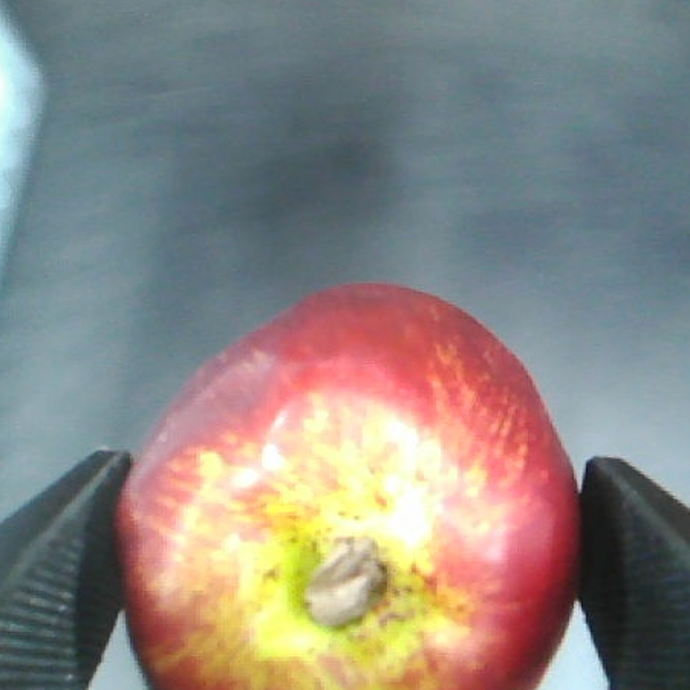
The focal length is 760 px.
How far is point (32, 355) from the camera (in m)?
0.279
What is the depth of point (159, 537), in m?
0.090
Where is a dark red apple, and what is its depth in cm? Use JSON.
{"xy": [348, 511], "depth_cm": 9.9}
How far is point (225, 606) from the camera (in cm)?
8.9
